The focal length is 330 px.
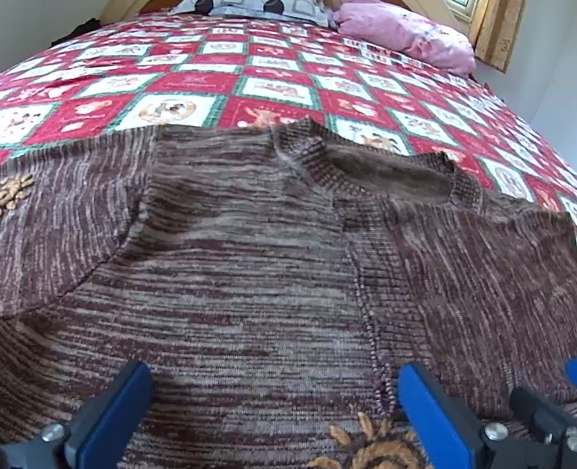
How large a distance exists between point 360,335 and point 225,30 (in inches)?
31.44

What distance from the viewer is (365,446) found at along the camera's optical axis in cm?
9.7

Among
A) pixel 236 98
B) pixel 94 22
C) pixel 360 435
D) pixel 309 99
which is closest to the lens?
pixel 360 435

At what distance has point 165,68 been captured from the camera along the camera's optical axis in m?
0.376

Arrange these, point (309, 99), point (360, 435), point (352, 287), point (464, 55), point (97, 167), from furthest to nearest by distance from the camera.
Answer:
1. point (464, 55)
2. point (309, 99)
3. point (97, 167)
4. point (352, 287)
5. point (360, 435)

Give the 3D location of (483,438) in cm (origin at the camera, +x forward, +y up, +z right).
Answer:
(5.9, -4.9, 5.1)

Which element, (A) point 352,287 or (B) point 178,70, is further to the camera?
(B) point 178,70

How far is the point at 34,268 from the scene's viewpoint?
0.399ft

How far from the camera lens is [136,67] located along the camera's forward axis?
1.237ft

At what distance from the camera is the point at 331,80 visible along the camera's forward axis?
44.6cm

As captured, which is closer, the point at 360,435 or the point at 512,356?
the point at 360,435

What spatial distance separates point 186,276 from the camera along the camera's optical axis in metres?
0.134

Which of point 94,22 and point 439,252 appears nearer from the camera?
point 439,252

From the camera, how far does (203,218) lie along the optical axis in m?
0.161

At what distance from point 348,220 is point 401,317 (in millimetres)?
65

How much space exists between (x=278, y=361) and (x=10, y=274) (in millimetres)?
137

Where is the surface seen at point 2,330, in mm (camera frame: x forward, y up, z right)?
(86, -34, -112)

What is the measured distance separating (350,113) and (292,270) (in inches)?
9.76

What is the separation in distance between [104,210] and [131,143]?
7.2 cm

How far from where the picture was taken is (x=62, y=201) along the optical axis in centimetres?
15.5

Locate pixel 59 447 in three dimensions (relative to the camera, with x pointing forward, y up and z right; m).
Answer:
(0.050, -0.049, -0.054)

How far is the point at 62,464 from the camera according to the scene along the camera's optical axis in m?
0.046

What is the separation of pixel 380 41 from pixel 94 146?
1.137 m
